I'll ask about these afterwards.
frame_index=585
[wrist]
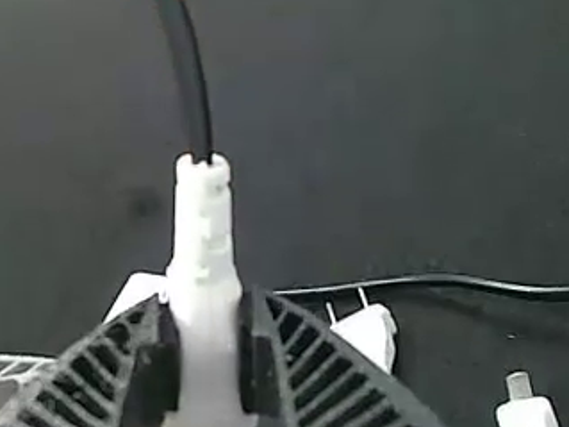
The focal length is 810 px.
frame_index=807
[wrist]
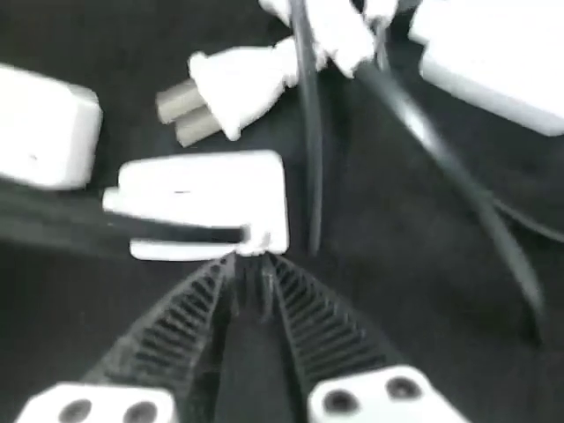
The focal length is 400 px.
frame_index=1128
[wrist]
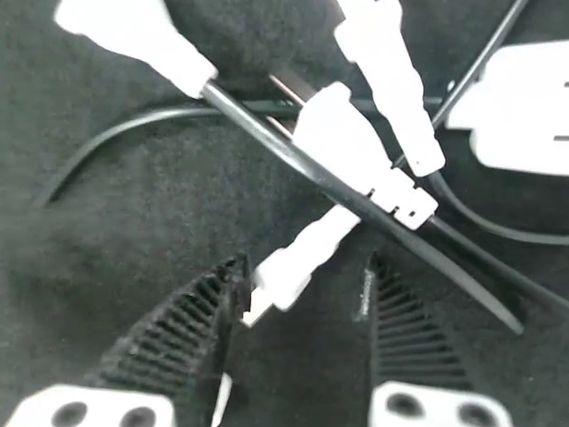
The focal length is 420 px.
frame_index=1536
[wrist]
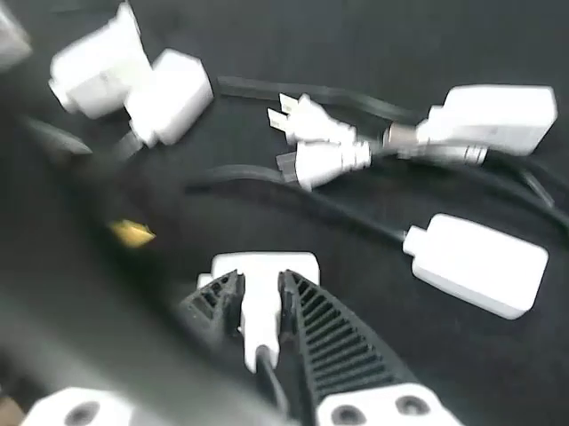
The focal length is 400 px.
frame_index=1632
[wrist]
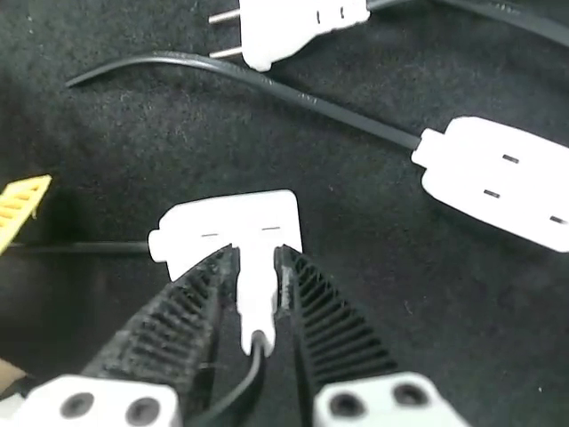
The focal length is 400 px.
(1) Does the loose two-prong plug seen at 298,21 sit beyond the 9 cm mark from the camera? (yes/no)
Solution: Yes.
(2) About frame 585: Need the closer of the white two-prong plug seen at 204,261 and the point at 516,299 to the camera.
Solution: The white two-prong plug seen at 204,261 sits closer.
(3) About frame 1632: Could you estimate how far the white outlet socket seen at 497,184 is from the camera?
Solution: 12.0 cm or so.
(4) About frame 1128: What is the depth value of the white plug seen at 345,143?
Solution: Close to 10.9 cm.
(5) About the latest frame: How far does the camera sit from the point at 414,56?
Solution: The point at 414,56 sits about 13.0 cm away.
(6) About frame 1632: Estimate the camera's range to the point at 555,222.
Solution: Looks like 12.0 cm.
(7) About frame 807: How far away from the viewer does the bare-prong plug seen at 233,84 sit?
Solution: Looks like 11.6 cm.
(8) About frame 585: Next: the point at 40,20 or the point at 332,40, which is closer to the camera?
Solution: The point at 332,40 is the nearer one.
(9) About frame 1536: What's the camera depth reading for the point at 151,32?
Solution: The point at 151,32 sits about 26.8 cm away.
